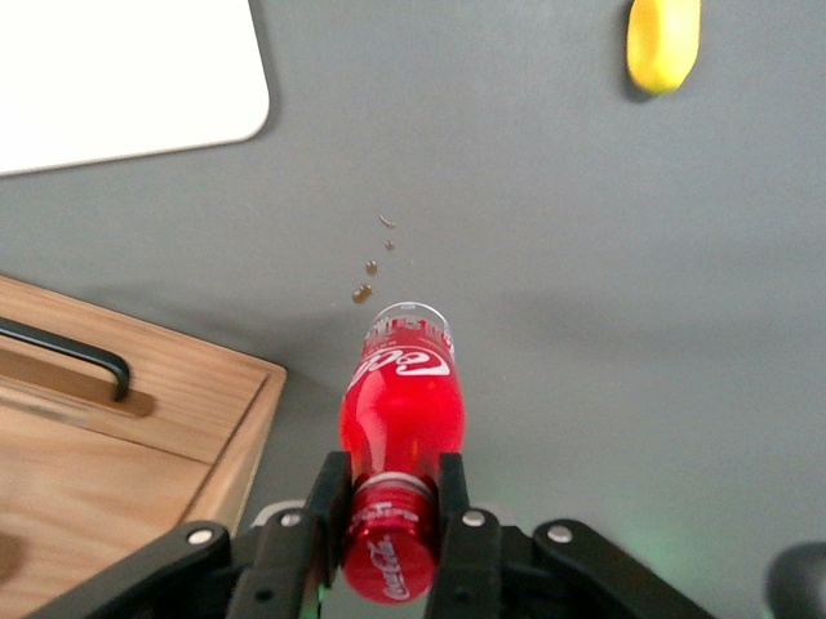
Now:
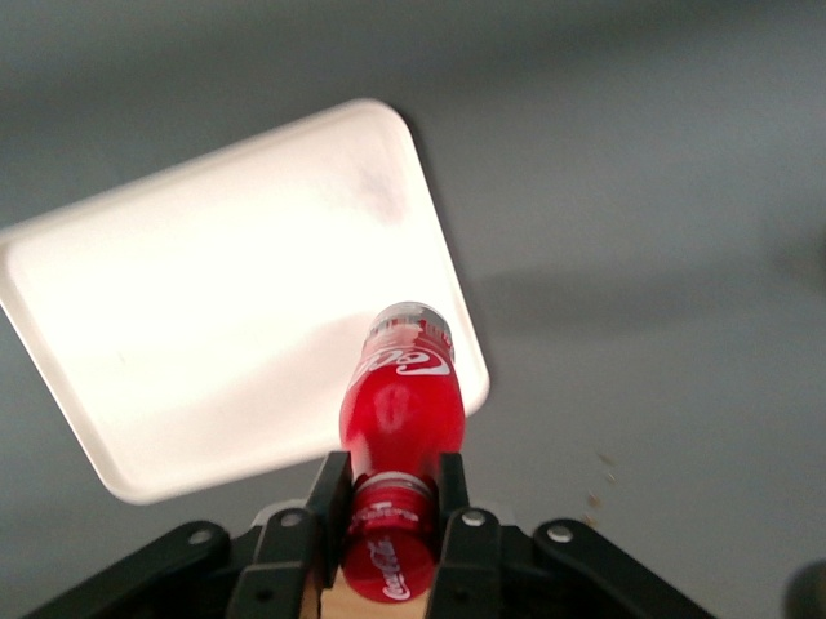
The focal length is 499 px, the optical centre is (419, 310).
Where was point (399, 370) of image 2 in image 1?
moved
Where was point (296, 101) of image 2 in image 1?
out of view
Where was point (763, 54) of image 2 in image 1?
out of view
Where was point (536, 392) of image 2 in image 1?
[319, 133]
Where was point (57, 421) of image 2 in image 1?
out of view
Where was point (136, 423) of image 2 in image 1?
out of view
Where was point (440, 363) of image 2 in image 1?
moved
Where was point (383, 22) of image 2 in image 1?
out of view
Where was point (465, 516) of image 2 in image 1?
on the gripper
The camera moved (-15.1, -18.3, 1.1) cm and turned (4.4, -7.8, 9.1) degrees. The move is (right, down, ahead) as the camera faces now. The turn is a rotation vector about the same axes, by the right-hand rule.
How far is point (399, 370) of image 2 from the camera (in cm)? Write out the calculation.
Same point in image 1: it moved, so can't triangulate
Depth ≈ 19.8 cm
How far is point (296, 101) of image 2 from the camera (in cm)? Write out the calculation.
Same point in image 1: out of view, so can't triangulate
Depth ≈ 38.0 cm
